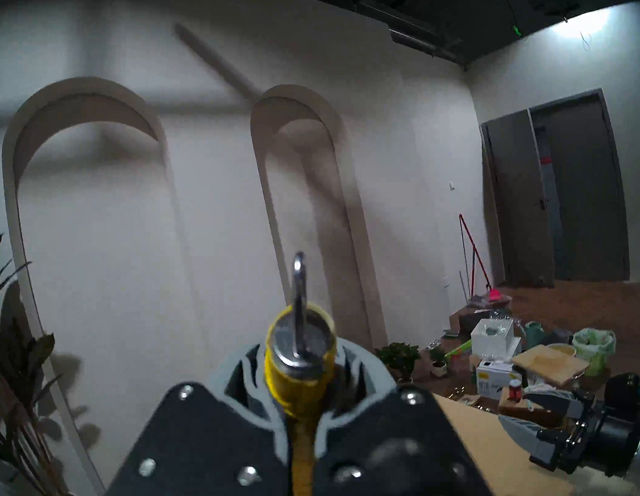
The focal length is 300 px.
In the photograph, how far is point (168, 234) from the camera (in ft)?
5.335

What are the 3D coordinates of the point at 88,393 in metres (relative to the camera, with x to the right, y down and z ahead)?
(-1.200, 0.760, 1.326)

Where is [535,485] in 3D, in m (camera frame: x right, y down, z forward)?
(0.356, 0.386, 0.388)

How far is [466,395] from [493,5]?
4.761 m

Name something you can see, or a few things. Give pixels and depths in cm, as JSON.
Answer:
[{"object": "knife", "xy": [298, 375], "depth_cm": 7.8}]

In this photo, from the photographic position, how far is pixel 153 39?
4.753 feet

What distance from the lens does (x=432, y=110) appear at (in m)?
3.331

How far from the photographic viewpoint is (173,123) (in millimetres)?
1507

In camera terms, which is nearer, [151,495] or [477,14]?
[151,495]

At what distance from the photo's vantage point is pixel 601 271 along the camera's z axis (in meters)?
3.023

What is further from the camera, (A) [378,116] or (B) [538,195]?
(B) [538,195]

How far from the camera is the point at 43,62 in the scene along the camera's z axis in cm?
111.1

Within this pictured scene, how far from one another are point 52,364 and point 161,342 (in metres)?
0.571

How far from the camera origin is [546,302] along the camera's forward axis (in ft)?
9.810

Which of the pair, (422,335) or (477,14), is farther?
(477,14)

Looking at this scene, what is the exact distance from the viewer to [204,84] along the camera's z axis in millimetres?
1614

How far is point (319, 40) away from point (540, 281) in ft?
12.124

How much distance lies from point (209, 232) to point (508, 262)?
390.0cm
